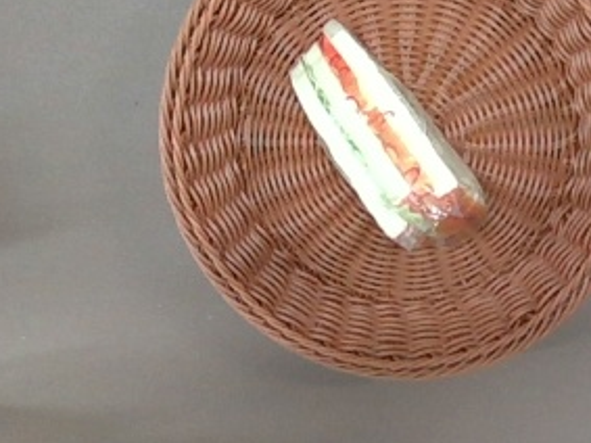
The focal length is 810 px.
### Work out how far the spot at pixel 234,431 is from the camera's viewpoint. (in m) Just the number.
0.606

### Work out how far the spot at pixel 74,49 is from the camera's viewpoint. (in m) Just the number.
0.568

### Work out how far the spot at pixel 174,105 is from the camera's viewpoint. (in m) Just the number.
0.506

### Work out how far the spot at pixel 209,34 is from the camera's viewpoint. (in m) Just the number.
0.498

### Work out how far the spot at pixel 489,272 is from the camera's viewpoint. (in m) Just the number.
0.531

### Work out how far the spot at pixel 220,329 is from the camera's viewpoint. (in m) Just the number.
0.591

